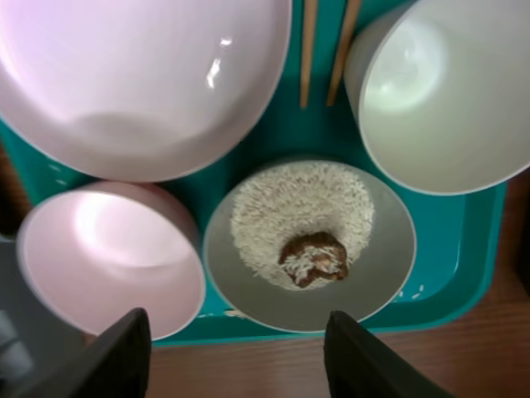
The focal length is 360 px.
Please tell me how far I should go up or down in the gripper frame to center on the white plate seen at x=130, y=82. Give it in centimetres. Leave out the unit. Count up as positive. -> +4.4
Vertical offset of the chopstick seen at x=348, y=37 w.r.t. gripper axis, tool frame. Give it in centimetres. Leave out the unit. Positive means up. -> +7.0
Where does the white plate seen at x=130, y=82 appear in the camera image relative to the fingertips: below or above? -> above
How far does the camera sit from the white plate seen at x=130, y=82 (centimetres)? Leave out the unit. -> 21.7
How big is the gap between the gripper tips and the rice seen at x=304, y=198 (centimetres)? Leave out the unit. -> 14.6
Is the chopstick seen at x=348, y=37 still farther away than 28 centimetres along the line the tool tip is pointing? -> no
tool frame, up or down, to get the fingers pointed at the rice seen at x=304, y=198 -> down
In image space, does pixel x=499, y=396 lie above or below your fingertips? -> below
